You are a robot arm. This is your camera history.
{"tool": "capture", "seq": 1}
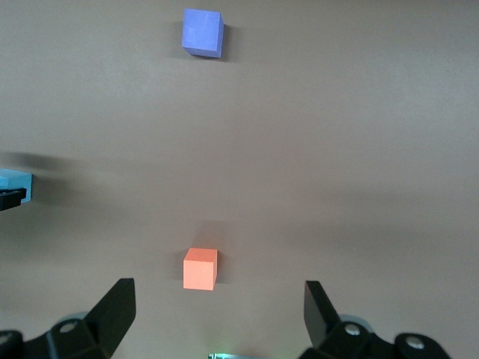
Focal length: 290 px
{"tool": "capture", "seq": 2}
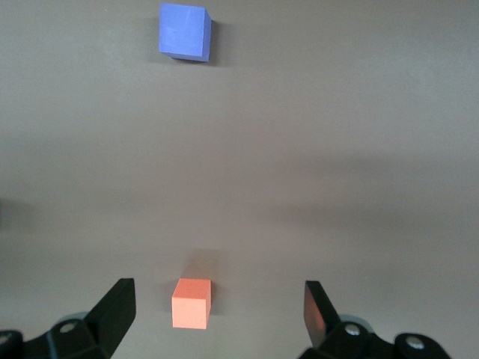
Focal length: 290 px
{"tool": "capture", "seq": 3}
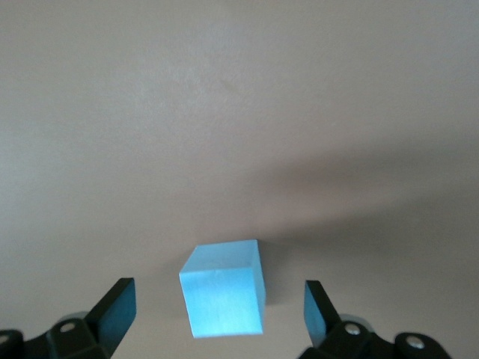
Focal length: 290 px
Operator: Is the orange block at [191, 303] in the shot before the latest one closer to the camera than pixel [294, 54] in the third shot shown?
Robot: no
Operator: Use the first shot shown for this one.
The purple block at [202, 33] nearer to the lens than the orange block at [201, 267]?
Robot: yes
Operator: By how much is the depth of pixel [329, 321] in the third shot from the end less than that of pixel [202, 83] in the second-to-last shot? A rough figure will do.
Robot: 0.34 m
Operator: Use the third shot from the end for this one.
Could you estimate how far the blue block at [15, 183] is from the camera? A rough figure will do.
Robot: 0.56 m
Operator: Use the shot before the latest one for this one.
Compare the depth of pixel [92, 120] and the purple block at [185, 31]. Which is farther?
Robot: pixel [92, 120]
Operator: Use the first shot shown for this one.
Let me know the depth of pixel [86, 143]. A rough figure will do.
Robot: 0.59 m
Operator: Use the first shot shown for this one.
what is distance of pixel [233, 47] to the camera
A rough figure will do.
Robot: 0.54 m
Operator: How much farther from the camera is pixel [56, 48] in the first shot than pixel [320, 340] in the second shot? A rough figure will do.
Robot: 0.43 m
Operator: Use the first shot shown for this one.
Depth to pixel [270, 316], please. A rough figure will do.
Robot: 0.66 m
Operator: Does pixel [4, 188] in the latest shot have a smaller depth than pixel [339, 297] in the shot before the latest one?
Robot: yes
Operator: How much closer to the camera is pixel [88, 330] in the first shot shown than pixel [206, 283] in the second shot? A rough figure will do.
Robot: 0.43 m
